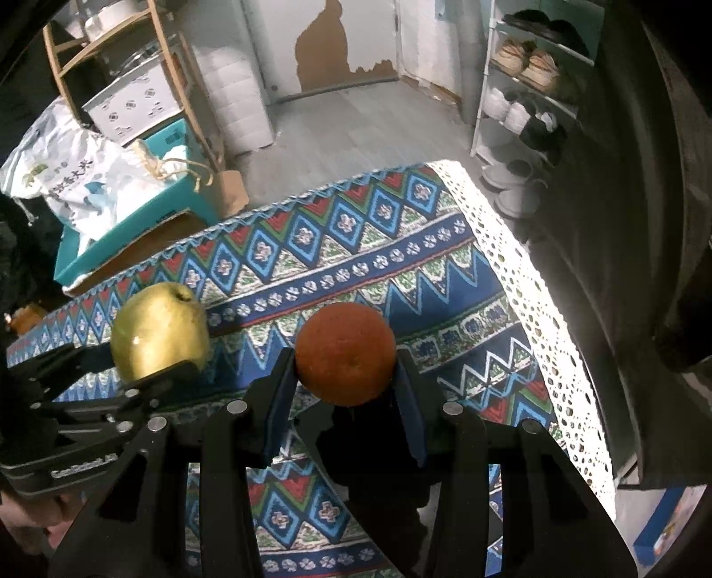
What's the minimum gripper opening that fits around the dark orange round fruit at column 345, row 350? A rough figure will do.
Answer: 4 cm
